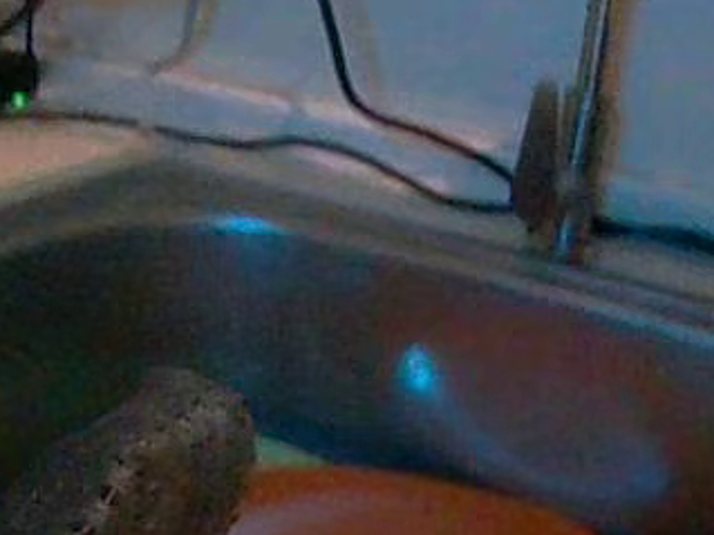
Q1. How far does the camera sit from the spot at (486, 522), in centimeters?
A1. 47.0

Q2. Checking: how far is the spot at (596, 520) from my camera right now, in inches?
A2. 18.1

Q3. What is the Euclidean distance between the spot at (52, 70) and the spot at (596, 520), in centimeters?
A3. 48.4

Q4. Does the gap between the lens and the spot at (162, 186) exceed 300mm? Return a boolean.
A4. True

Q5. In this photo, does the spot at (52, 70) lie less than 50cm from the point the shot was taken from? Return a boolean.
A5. False

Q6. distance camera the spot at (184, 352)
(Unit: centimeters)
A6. 52.3

